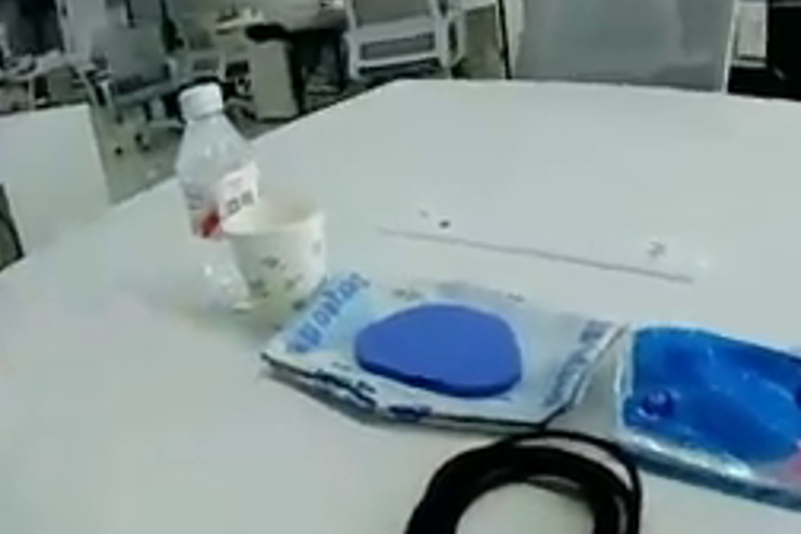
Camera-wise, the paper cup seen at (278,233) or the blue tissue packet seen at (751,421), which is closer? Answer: In this photo, of the paper cup seen at (278,233) and the blue tissue packet seen at (751,421), the one closer to the camera is the blue tissue packet.
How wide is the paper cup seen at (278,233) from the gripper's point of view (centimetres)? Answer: Edge to edge, the paper cup seen at (278,233) spans 6.5 cm.
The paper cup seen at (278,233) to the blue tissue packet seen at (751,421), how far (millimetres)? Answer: The actual distance between the paper cup seen at (278,233) and the blue tissue packet seen at (751,421) is close to 326 mm.
